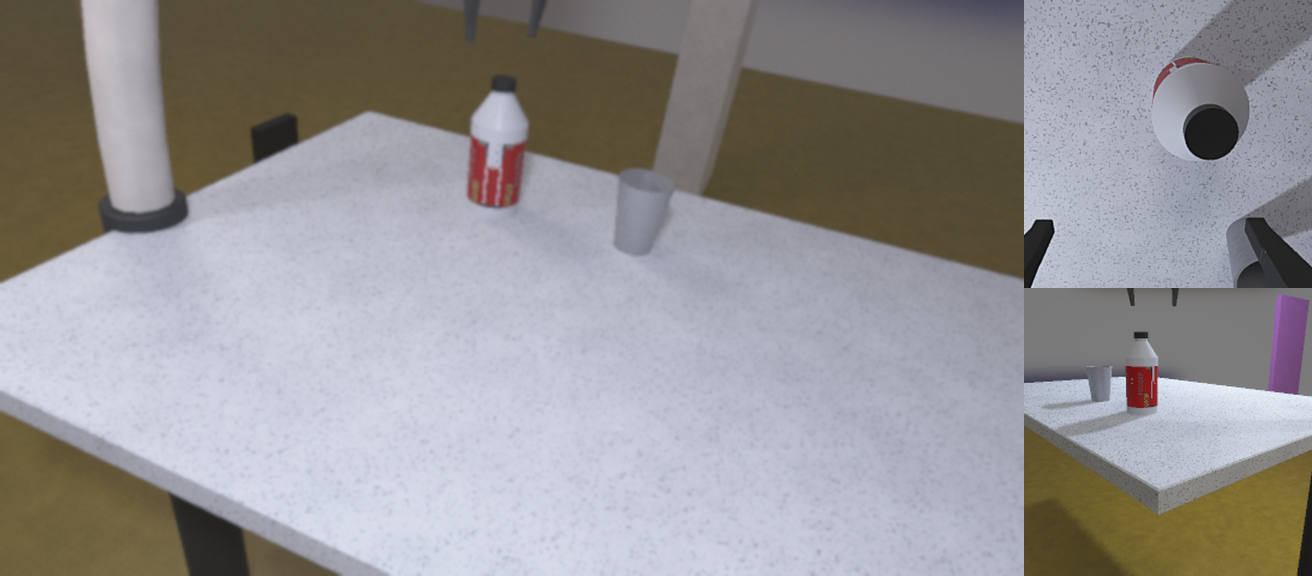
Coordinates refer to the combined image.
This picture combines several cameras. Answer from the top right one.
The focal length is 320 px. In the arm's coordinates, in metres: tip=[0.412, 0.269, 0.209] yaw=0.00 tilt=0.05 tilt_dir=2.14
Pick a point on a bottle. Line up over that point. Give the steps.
Bottle: pixel (1204, 122)
Going straight down, the gripper lands at: (1153, 116)
Error right in the picture ~ 0.029 m
Error up in the picture ~ 0.032 m
Picture right, in the arm's axes = (cos(yaw), sin(yaw)) = (cos(0.00), sin(0.00)) = (1.000, 0.000)
Picture up, in the arm's axes = (-sin(yaw), cos(yaw)) = (0.000, 1.000)
Move = error right * picture right + error up * picture up = 0.029 * (1.000, 0.000) + 0.032 * (0.000, 1.000) = (0.029, 0.032) m
Goal = tip + move = (0.412, 0.269) + (0.029, 0.032) = (0.441, 0.301) m
Distance to move = sqrt(0.029**2 + 0.032**2) = 0.043 m
Already lined up (within 0.02 m)? 0.043 >= 0.02, so no
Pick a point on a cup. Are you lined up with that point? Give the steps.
Cup: pixel (1251, 276)
Going straight down, the gripper lands at: (1153, 116)
Error right in the picture ~ 0.109 m
Error up in the picture ~ -0.173 m
Picture right, in the arm's axes = (cos(yaw), sin(yaw)) = (cos(0.00), sin(0.00)) = (1.000, 0.000)
Picture up, in the arm's axes = (-sin(yaw), cos(yaw)) = (0.000, 1.000)
Move = error right * picture right + error up * picture up = 0.109 * (1.000, 0.000) + (-0.173) * (0.000, 1.000) = (0.109, -0.173) m
Goal = tip + move = (0.412, 0.269) + (0.109, -0.173) = (0.521, 0.096) m
Distance to move = sqrt(0.109**2 + (-0.173)**2) = 0.204 m
Lined up (within 0.02 m)? 0.204 >= 0.02, so no
